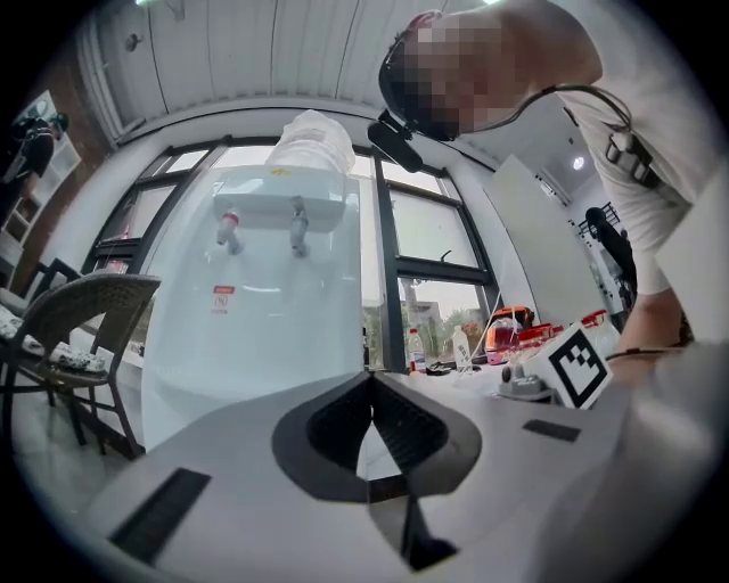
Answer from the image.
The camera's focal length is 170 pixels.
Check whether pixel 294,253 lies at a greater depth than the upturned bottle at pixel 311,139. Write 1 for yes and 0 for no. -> 0
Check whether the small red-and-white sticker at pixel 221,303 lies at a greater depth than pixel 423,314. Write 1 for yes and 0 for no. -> 0
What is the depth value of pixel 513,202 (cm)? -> 103.9 centimeters
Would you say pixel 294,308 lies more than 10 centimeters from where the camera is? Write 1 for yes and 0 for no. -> 1
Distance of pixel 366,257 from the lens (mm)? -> 1068 millimeters
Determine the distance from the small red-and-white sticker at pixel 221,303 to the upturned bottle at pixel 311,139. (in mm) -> 519 millimeters
